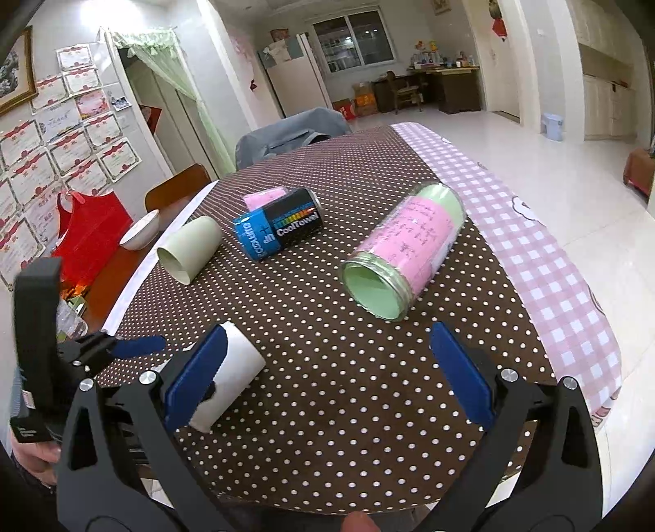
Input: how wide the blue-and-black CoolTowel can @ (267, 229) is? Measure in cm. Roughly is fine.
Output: 6 cm
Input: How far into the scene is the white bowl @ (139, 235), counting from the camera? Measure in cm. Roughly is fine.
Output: 58 cm
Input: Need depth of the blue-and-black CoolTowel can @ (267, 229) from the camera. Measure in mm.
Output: 313 mm
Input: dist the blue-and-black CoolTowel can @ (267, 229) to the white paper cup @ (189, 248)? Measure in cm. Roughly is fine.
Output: 14 cm
